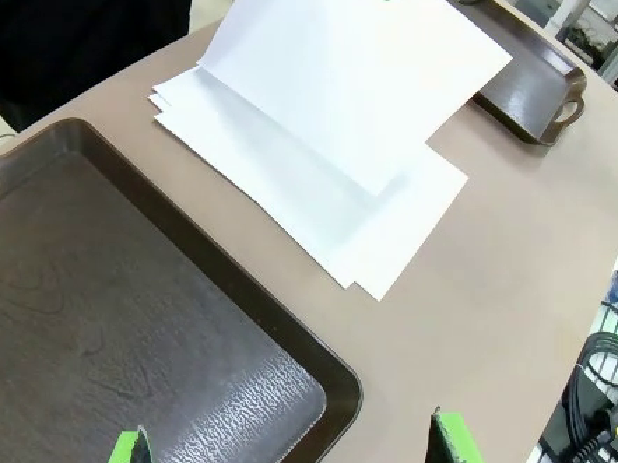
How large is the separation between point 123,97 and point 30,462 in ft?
1.235

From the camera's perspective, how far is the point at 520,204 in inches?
23.17

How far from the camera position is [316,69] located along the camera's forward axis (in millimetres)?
485

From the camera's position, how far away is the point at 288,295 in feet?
1.459

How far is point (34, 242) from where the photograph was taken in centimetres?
39.9

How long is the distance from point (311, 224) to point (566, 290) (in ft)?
1.039

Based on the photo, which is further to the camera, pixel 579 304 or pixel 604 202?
pixel 604 202

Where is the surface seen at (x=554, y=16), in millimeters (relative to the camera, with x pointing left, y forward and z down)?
(-1002, 1768, -882)

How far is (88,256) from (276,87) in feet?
0.831

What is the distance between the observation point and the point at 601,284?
566 mm

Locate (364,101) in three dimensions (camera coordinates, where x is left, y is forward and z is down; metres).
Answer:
(-0.054, 0.473, -0.124)

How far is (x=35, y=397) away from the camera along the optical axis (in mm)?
336

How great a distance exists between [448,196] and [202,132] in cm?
27.8

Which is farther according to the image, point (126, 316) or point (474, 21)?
point (474, 21)

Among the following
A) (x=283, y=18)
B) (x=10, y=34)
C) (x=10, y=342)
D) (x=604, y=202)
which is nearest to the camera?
(x=10, y=342)

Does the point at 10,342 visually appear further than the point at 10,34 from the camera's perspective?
No

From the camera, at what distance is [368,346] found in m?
0.442

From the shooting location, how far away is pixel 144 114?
0.505 metres

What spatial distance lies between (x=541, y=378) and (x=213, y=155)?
0.408 m

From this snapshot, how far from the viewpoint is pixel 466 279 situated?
0.509 metres

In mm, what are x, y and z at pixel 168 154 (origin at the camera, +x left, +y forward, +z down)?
(138, 487, -78)

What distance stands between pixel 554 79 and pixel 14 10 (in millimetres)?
806

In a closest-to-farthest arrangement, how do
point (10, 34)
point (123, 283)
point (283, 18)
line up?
point (123, 283), point (283, 18), point (10, 34)
